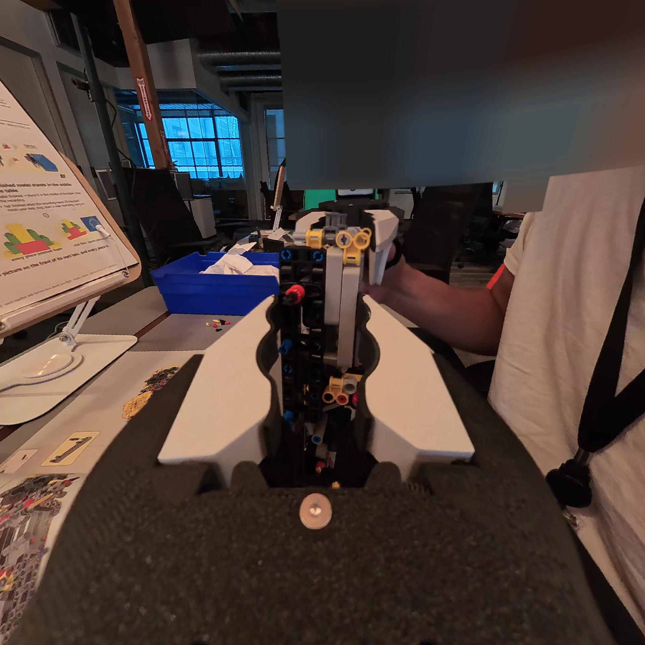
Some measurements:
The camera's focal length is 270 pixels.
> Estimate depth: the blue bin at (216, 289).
59.6 cm.
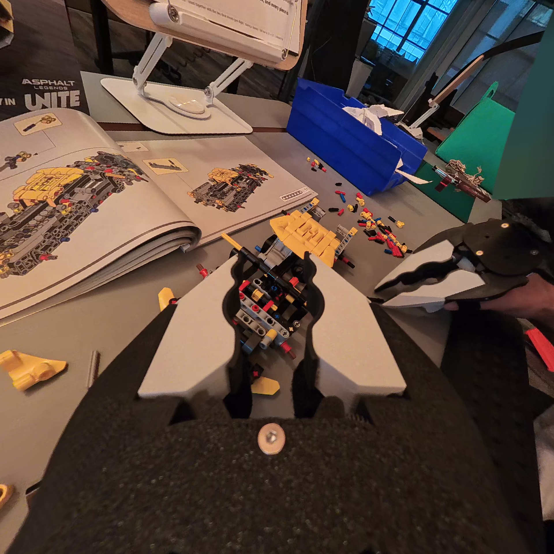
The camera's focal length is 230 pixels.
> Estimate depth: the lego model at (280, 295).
20.2 cm.
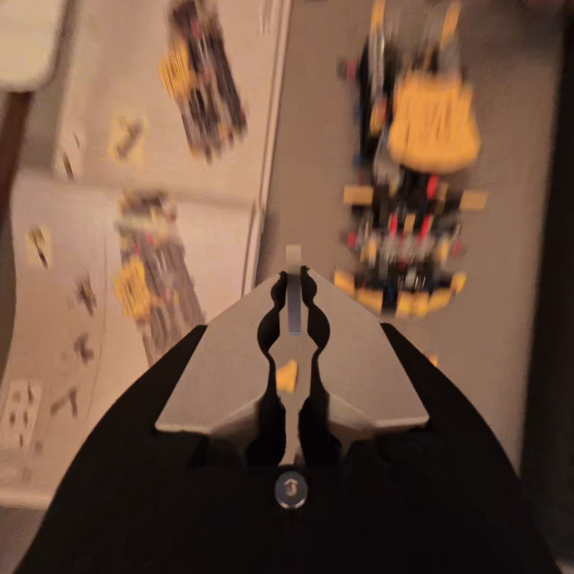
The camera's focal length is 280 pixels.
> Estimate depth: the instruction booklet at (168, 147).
26.3 cm.
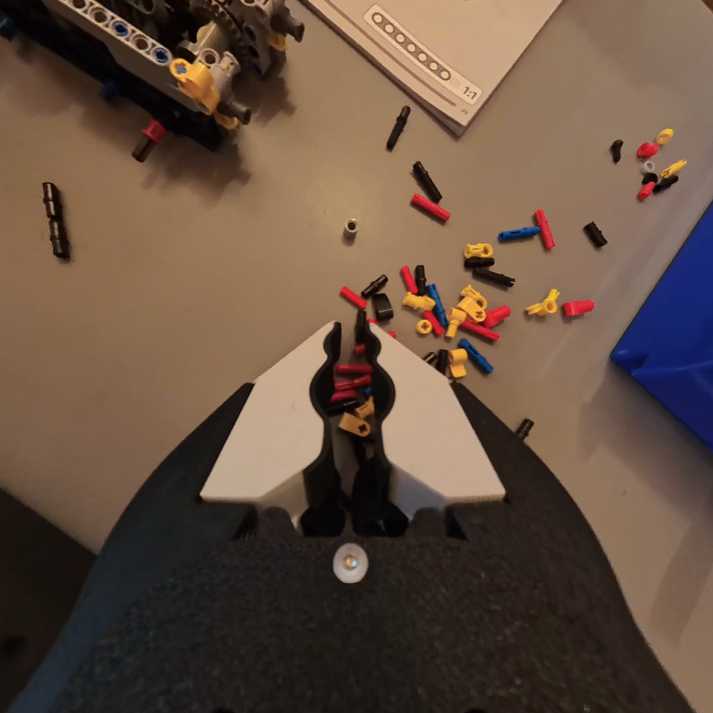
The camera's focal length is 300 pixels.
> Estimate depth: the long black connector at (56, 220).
13.8 cm.
